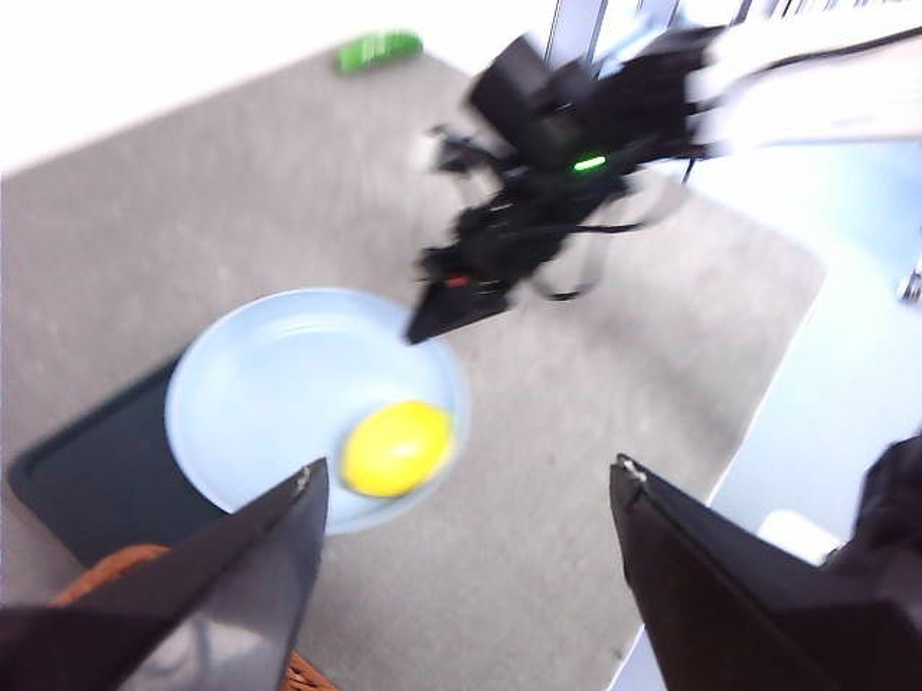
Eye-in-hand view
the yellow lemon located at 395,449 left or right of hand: left
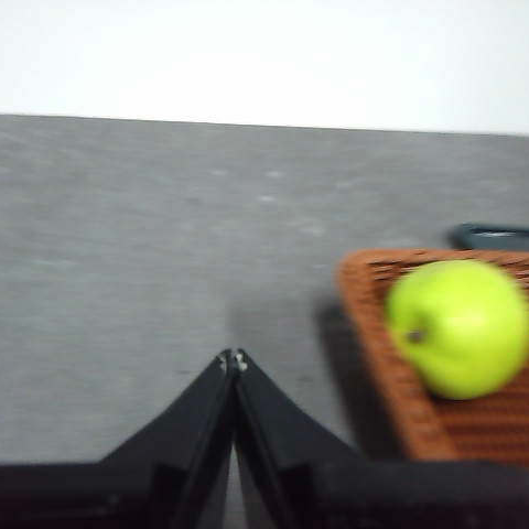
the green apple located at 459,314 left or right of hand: right
